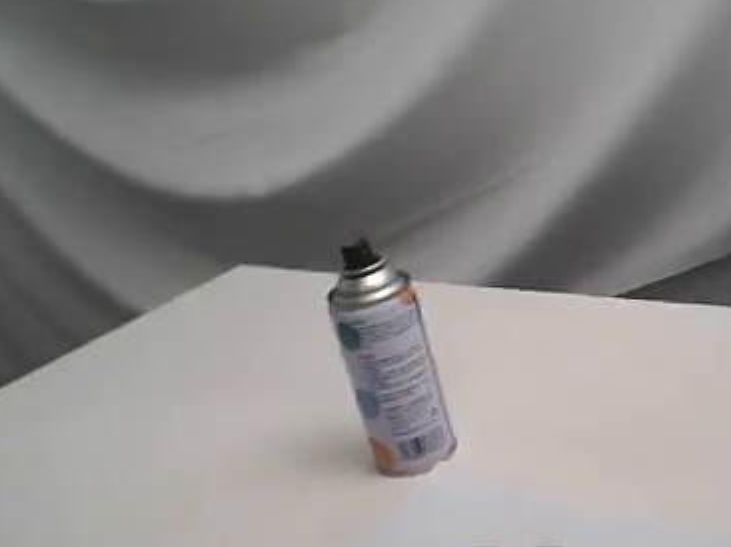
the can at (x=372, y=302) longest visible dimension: 16.0 centimetres
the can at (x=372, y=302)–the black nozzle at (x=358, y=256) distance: 3.3 centimetres
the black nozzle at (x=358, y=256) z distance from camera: 64.0 centimetres
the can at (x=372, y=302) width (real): 5.6 centimetres
